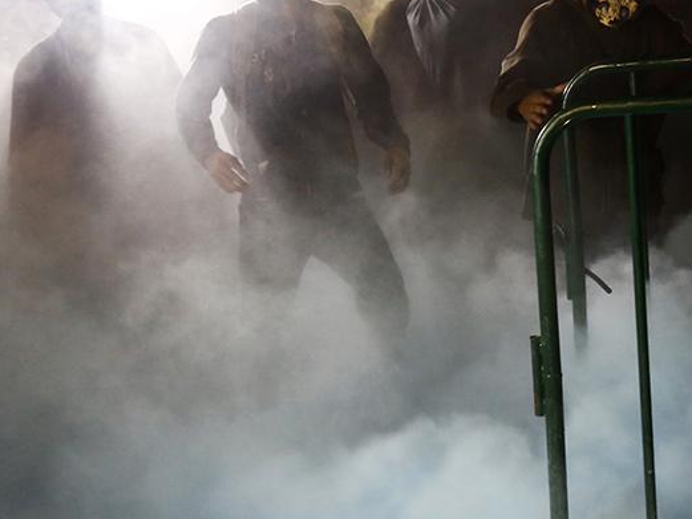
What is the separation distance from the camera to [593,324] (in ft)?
15.2

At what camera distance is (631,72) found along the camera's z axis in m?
3.89

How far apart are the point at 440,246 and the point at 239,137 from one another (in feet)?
6.08

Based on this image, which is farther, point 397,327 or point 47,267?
point 47,267

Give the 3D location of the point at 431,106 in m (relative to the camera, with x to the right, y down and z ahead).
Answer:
(0.51, -0.92, 6.69)

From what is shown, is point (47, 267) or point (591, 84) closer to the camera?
point (591, 84)

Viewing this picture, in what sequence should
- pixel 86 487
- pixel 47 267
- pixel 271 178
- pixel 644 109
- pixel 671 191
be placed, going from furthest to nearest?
pixel 671 191, pixel 47 267, pixel 271 178, pixel 86 487, pixel 644 109

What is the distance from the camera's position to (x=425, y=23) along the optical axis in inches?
256

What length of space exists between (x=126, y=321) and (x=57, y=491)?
5.46 ft

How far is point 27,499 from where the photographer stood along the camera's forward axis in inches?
146

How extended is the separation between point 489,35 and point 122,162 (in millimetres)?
2351

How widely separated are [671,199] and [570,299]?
106 inches

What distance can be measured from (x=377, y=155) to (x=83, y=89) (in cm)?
239

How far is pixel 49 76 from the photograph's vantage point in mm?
5176

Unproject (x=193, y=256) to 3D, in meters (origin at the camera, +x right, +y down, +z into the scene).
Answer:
(-0.83, -0.01, 5.94)

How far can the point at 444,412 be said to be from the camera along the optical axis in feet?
13.7

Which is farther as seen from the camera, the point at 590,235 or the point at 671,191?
the point at 671,191

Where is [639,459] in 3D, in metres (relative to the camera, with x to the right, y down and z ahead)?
(0.91, 0.62, 3.53)

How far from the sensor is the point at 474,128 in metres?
6.49

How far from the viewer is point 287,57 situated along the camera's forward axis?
14.6 feet

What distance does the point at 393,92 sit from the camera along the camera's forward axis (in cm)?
702

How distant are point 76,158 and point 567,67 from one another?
92.2 inches

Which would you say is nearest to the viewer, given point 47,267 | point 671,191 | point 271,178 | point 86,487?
point 86,487
